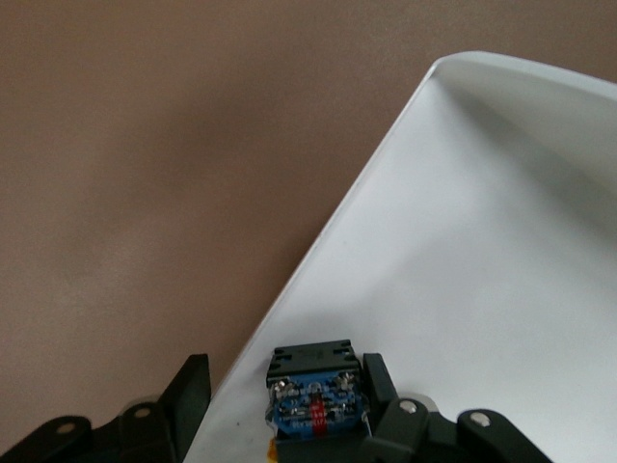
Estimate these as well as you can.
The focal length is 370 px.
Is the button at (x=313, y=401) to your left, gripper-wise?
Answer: No
